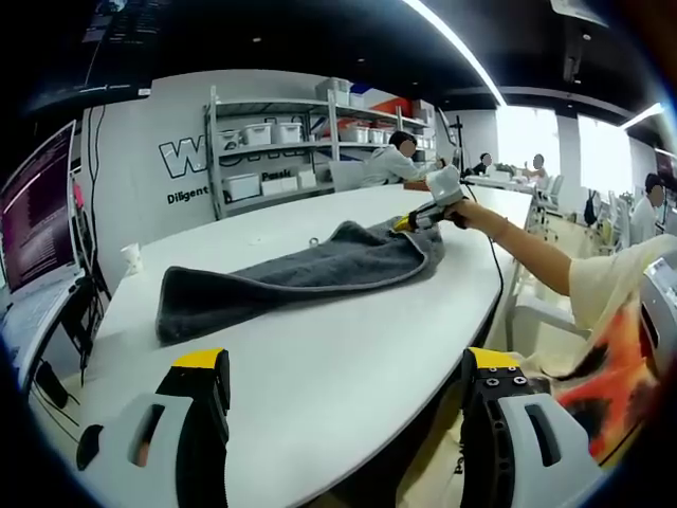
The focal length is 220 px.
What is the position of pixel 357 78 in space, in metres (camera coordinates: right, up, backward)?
(0.256, 3.068, -3.058)

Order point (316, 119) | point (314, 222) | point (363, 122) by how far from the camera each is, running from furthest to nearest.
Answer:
1. point (363, 122)
2. point (316, 119)
3. point (314, 222)

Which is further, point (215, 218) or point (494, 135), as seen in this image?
point (494, 135)

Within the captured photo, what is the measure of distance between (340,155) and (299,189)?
1.032 metres

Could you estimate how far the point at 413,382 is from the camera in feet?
0.589

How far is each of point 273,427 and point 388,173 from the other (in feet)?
6.484

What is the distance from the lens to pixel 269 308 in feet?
1.030

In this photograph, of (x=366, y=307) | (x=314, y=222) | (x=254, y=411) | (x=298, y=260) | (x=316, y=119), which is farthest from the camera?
(x=316, y=119)

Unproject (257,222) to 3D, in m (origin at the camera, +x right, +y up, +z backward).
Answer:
(-0.346, 0.126, -0.865)

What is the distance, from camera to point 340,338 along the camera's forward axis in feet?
0.824

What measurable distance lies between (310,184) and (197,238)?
221.4cm

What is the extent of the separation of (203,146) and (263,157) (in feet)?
2.718

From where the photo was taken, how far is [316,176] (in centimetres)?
304.0

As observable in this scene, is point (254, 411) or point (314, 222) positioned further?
point (314, 222)

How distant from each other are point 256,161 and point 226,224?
6.726 feet

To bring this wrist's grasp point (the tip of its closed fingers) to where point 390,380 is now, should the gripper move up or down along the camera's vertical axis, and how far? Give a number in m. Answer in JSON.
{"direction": "down", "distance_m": 0.070}

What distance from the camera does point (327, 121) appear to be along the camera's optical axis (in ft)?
9.760

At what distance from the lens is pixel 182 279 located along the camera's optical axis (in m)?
0.289

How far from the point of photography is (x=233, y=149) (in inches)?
72.29

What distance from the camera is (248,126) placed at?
1.847 metres

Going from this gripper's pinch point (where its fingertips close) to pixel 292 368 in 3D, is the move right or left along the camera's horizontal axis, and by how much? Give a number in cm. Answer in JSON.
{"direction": "left", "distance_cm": 5.0}

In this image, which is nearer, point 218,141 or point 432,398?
point 432,398

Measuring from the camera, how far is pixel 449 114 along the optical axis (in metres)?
4.815

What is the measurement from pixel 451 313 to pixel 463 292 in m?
0.062

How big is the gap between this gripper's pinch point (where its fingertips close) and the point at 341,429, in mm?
94

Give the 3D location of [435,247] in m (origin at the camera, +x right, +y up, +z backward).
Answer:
(0.203, 0.015, -0.461)

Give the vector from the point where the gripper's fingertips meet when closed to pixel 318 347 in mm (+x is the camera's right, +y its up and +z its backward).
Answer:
(-24, -56, -114)
